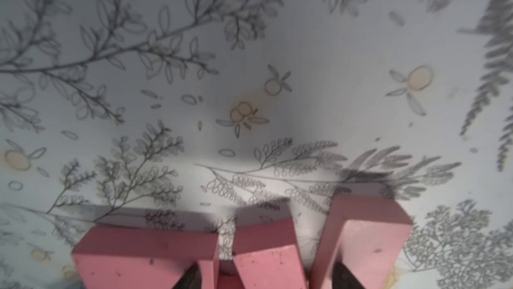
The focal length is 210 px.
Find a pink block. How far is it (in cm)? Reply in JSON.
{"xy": [266, 249], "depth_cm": 9.1}
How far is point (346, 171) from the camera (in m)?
0.091
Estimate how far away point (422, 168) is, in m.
0.090
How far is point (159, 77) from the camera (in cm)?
7.4
